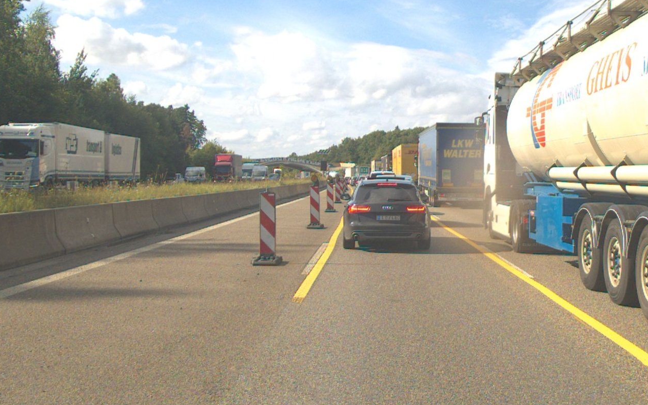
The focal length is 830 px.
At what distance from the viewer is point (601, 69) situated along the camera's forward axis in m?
10.6

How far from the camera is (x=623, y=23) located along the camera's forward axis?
10989mm

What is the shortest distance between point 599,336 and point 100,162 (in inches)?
1922

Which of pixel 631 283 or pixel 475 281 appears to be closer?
pixel 631 283

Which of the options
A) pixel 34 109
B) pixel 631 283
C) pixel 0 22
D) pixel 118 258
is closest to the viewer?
pixel 631 283

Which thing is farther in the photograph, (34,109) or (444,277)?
(34,109)

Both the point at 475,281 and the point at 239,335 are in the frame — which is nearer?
the point at 239,335

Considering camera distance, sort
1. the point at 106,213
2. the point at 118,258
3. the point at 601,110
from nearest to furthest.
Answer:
1. the point at 601,110
2. the point at 118,258
3. the point at 106,213

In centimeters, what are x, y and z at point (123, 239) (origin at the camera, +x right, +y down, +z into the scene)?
(-457, 80, 1952)

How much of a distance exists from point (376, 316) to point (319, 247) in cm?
894

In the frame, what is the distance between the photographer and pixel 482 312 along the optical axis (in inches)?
365

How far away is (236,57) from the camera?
1460 cm

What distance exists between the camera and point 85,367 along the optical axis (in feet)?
22.0

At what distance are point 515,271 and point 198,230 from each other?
477 inches

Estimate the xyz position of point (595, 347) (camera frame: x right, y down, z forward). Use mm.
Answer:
(2474, 1261, 7416)

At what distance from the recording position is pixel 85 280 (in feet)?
40.5

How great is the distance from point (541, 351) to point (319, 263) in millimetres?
7702

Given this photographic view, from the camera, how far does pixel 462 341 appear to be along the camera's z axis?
7634 mm

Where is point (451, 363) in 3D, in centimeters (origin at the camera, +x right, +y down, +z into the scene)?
(106, 128, 687)

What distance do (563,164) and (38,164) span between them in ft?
123

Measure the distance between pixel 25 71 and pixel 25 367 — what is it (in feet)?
216

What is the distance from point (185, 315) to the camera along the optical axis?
9250 millimetres

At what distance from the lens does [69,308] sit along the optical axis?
375 inches
